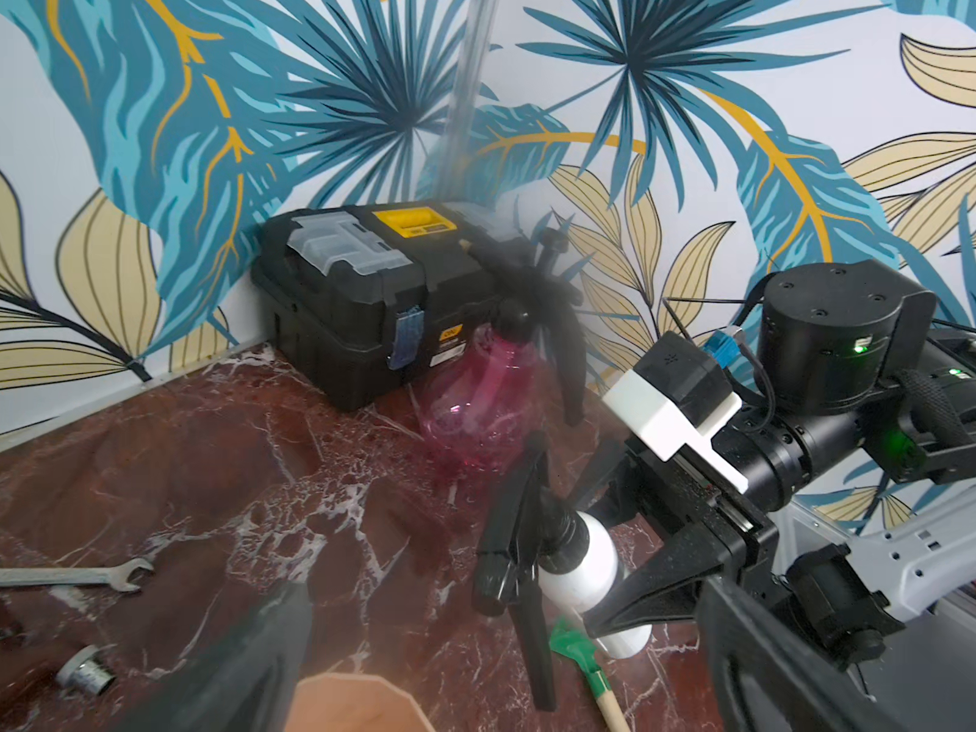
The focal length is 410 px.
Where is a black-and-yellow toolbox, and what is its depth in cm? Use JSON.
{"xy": [369, 278], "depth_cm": 45.8}
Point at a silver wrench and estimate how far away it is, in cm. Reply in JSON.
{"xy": [113, 575], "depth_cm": 33.5}
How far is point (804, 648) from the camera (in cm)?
7.1
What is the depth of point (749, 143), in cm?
57.8
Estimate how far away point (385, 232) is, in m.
0.55
